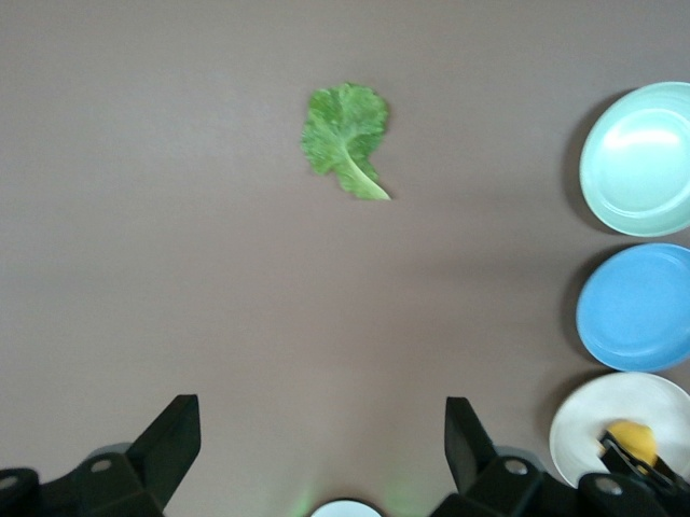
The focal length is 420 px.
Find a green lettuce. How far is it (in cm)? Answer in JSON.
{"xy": [345, 136], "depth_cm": 57.3}
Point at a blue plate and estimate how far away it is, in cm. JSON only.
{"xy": [637, 306], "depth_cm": 61.9}
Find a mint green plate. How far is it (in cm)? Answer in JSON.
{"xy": [639, 163], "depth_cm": 56.5}
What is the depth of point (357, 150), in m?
0.579
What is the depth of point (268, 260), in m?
0.632
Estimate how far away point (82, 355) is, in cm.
68.7
